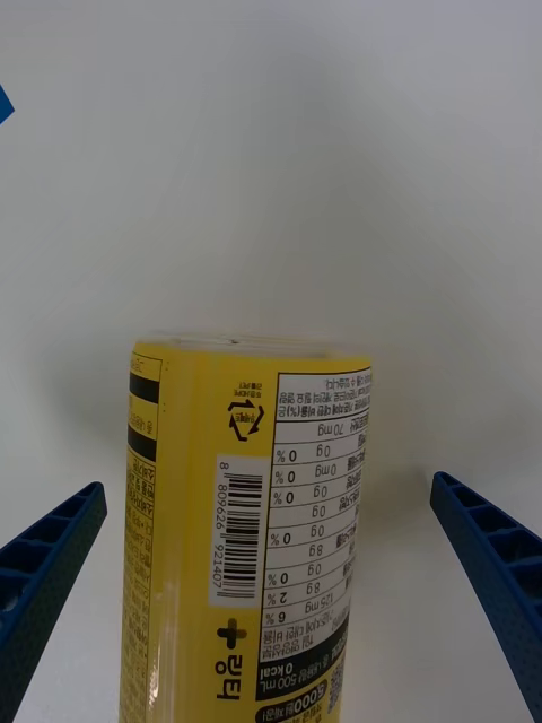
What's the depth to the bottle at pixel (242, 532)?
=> approx. 4 inches
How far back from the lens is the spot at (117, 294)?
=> approx. 6 inches
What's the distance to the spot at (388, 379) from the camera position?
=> approx. 6 inches
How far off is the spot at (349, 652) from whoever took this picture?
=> approx. 6 inches
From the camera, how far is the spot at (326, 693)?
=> approx. 4 inches
